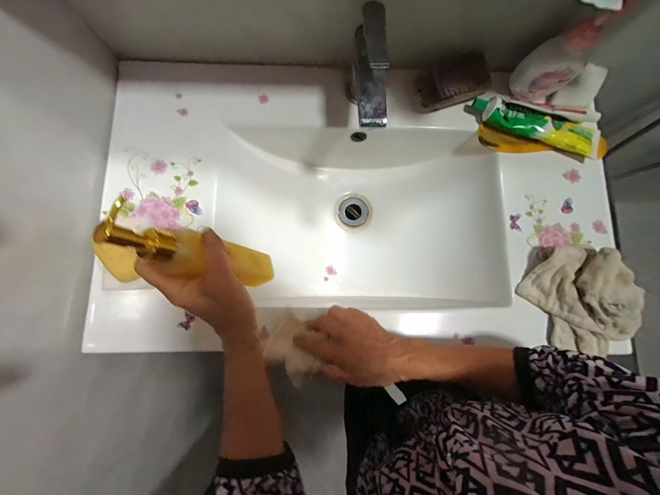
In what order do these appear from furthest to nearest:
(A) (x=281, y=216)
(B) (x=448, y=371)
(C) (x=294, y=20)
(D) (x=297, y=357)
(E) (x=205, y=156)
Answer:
(A) (x=281, y=216) → (E) (x=205, y=156) → (C) (x=294, y=20) → (D) (x=297, y=357) → (B) (x=448, y=371)

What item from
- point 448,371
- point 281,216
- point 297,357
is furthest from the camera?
point 281,216

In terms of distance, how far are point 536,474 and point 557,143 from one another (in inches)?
18.74

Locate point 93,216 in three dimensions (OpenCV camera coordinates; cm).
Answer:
(-35.8, -4.7, 43.2)

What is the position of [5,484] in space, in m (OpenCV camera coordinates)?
(-0.366, 0.267, 0.323)

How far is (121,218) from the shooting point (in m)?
0.431

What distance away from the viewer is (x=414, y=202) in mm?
564

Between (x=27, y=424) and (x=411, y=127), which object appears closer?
(x=27, y=424)

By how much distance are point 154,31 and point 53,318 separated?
1.424 ft

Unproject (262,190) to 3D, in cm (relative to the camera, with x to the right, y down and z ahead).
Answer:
(-12.3, -10.4, 52.4)

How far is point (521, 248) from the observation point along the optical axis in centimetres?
45.2

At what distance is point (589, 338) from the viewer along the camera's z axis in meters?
0.414

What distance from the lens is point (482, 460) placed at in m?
0.219

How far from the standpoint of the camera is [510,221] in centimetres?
45.6

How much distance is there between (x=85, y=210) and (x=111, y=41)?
25.8 cm

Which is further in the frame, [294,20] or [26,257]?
[294,20]

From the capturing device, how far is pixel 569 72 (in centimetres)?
41.5

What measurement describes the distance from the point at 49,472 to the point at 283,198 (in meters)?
0.507

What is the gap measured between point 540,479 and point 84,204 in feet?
1.959

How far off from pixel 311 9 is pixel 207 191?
0.296 meters

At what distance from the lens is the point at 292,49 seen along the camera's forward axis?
0.438 m

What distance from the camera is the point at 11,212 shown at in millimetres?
327

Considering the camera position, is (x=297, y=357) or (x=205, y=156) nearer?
(x=297, y=357)
